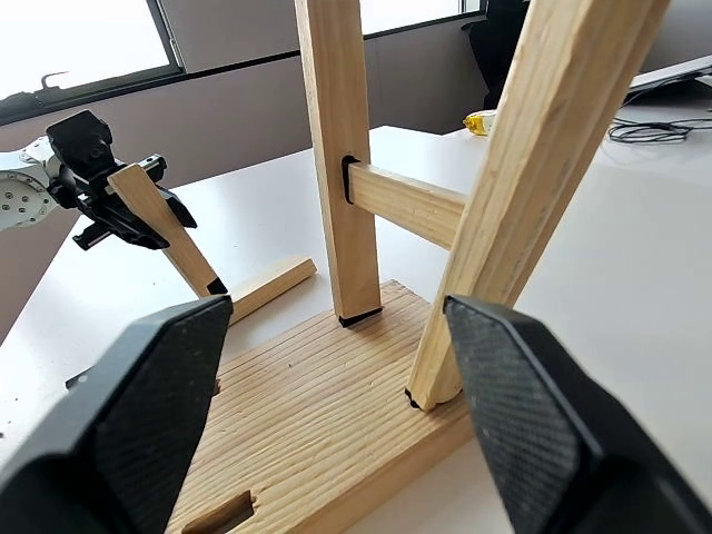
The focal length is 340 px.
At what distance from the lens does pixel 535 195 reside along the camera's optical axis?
11.1 cm

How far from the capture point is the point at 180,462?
7.6 centimetres

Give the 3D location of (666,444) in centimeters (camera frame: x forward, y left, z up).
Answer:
(18.1, -17.5, -8.6)

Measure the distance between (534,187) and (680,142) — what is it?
0.61 meters

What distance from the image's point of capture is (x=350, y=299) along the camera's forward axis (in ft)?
0.84

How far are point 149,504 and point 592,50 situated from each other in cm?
14.5

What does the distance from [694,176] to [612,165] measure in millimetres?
91

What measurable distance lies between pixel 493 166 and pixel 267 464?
181 millimetres

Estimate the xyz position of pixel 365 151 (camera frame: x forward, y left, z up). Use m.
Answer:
(0.222, -0.013, 0.089)

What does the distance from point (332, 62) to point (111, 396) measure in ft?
0.67

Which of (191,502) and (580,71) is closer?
(580,71)

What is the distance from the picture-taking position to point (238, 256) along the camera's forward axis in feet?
1.52

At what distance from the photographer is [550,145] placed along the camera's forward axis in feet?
0.33

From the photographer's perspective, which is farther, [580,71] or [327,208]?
[327,208]

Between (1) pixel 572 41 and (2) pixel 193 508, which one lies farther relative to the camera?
(2) pixel 193 508

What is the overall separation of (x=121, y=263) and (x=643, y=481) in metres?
0.59

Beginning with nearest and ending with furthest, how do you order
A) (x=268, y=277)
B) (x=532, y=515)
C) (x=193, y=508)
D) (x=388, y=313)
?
(x=532, y=515)
(x=193, y=508)
(x=388, y=313)
(x=268, y=277)

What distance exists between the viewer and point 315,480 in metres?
0.17

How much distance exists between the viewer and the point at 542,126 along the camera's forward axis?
9.6 centimetres

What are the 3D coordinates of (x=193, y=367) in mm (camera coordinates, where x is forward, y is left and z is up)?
(82, 37, -20)

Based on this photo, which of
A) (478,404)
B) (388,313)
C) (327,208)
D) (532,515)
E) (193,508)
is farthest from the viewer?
(388,313)

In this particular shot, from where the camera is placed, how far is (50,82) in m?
1.18

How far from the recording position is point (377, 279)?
0.843ft
